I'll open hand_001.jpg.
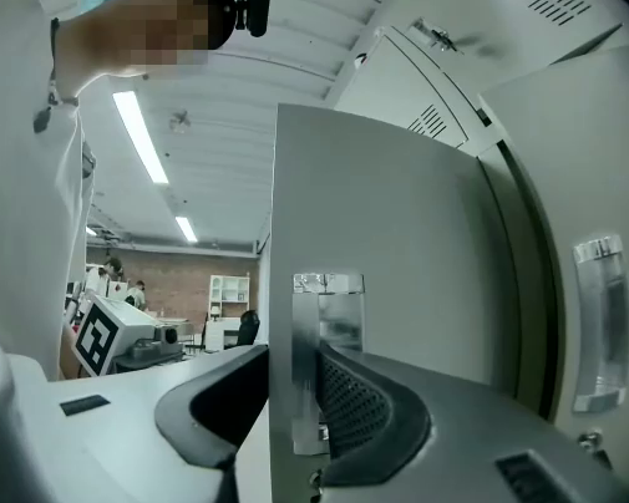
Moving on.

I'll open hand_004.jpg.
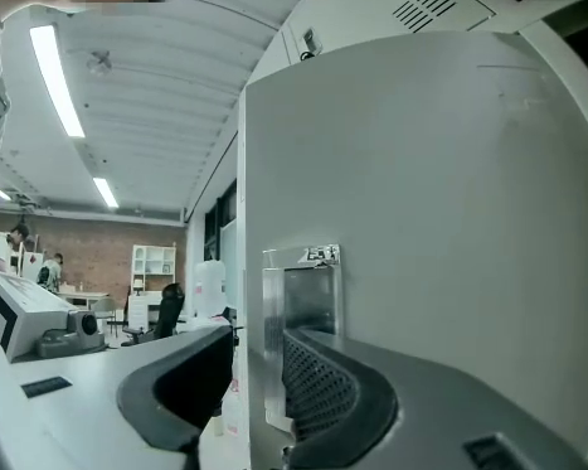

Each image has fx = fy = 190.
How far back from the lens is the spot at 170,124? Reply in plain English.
It's roughly 1.690 meters from the lens.

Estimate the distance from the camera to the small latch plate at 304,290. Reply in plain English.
Maybe 0.104 meters.

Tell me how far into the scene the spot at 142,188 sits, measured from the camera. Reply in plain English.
It's about 2.841 meters away.

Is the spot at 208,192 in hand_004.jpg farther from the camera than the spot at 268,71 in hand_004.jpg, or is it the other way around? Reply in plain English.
The spot at 208,192 in hand_004.jpg.

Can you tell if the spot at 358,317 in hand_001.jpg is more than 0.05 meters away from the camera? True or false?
true

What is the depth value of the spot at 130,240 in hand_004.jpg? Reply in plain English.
That's 3.348 meters.

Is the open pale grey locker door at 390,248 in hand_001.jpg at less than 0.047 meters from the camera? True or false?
false

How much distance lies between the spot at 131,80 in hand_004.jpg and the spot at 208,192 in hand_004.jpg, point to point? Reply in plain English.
Somewhere around 2.053 meters.

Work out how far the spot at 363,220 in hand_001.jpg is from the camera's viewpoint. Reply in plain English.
I'd say 0.119 meters.

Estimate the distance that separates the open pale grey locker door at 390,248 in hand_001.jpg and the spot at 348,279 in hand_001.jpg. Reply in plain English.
It's about 0.035 meters.

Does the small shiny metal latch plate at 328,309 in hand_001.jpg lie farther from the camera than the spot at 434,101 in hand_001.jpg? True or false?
false

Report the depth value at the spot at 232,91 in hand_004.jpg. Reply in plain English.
That's 1.506 meters.

